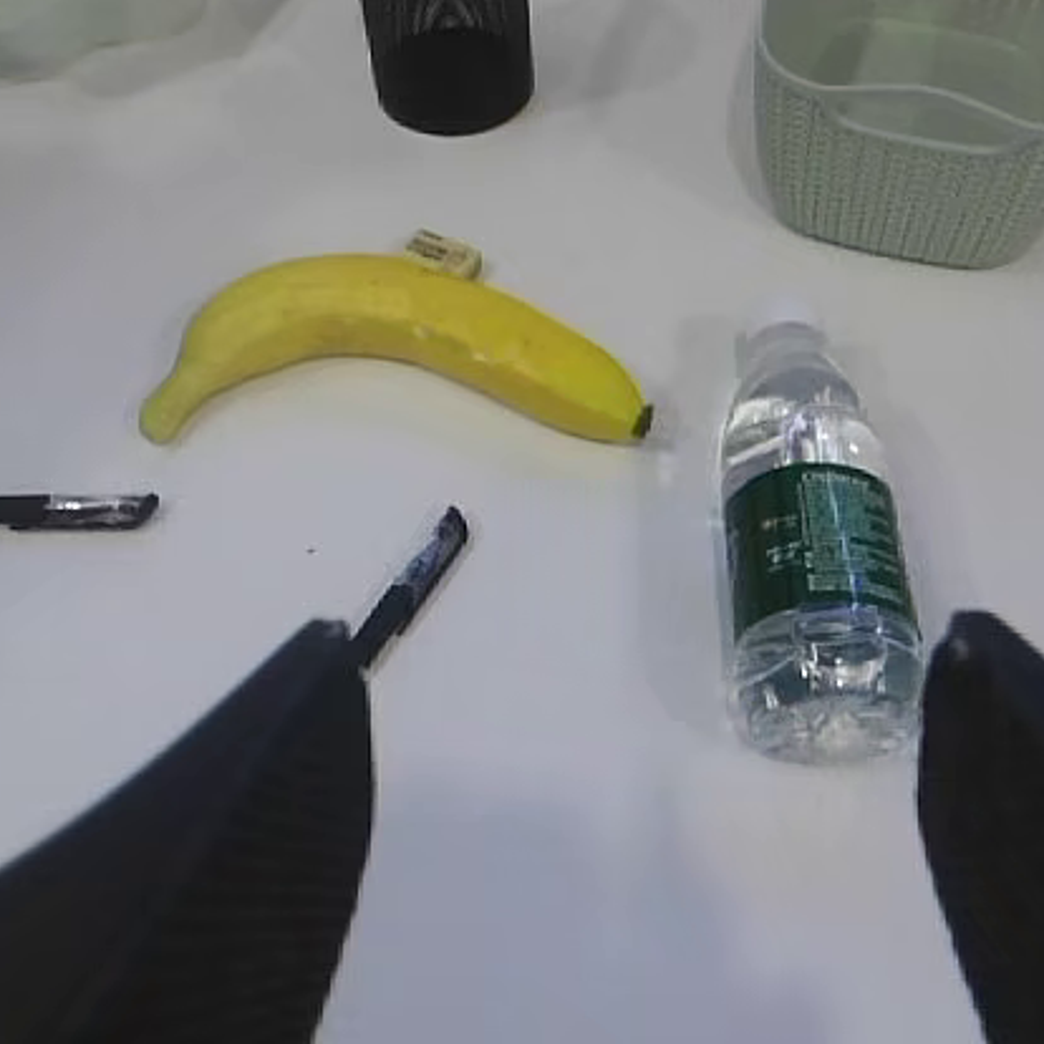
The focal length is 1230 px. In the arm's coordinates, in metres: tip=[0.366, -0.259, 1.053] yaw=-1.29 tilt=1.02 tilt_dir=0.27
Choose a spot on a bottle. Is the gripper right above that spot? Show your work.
Bottle: pixel (820, 553)
Spot straight below the gripper: (607, 1039)
Gap right in the image: about 0.068 m
Gap up in the image: about 0.130 m
Image right, in the arm's axes = (cos(yaw), sin(yaw)) = (cos(-1.29), sin(-1.29)) = (0.277, -0.961)
Image up, in the arm's axes = (-sin(yaw), cos(yaw)) = (0.961, 0.277)
Move = gap right * image right + gap up * image up = 0.068 * (0.277, -0.961) + 0.130 * (0.961, 0.277) = (0.144, -0.029) m
Goal = tip + move = (0.366, -0.259) + (0.144, -0.029) = (0.510, -0.288) m
Distance to move = sqrt(0.144^2 + (-0.029)^2) = 0.147 m
Lined up (within 0.02 m)? 0.147 >= 0.02, so no
